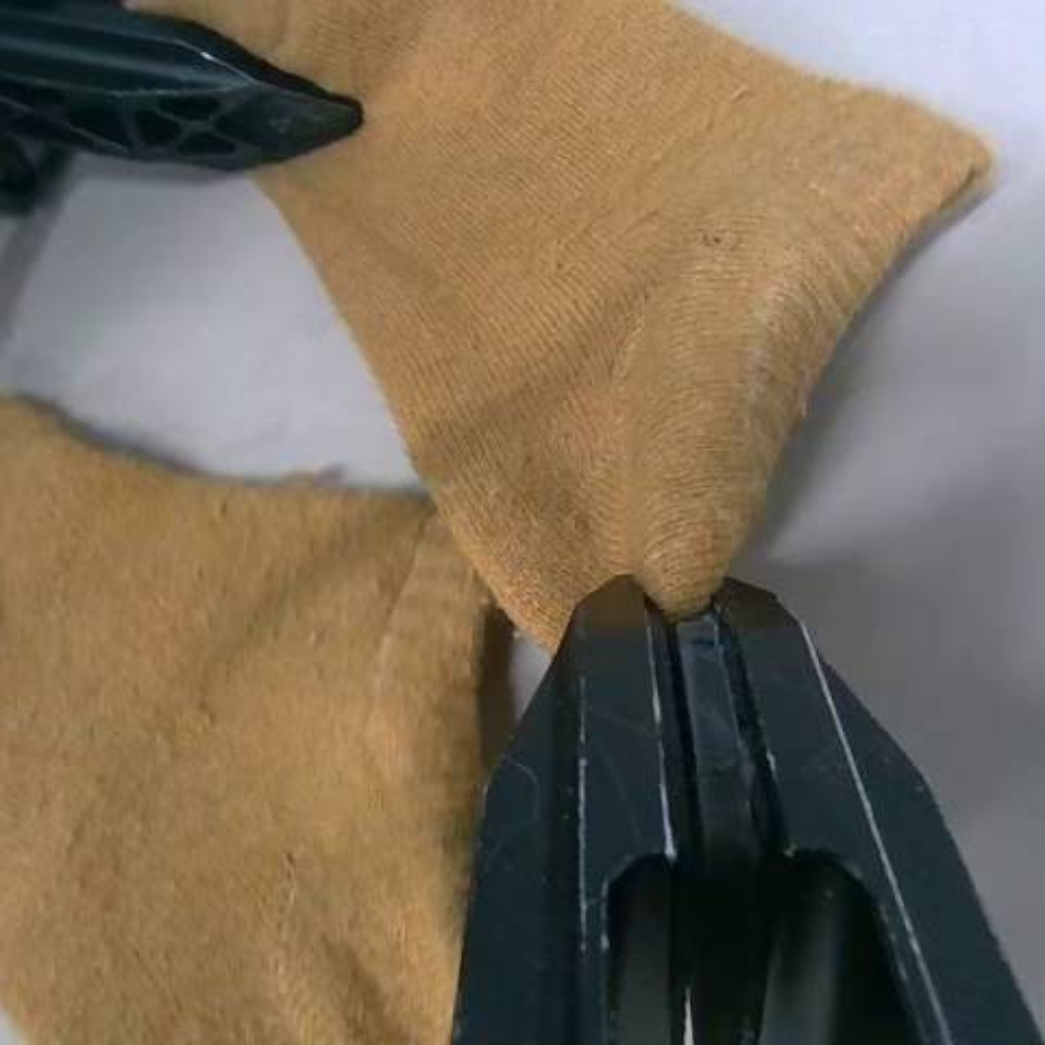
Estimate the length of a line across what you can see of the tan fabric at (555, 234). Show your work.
Real size ≈ 7.5 cm
Opposite edges: (361, 340), (835, 82)
Size in the image = √((835 − 361)² + (340 − 82)²) = 540 px
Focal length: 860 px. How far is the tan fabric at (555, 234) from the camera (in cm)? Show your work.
Distance from the camera = focal length × real size / size in the image = 860 × 7.5 / 540 = 11.9 cm
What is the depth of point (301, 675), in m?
0.111
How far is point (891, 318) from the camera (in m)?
0.115
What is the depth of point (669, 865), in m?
0.057
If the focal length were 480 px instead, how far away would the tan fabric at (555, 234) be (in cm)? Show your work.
Distance from the camera = focal length × real size / size in the image = 480 × 7.5 / 540 = 6.7 cm
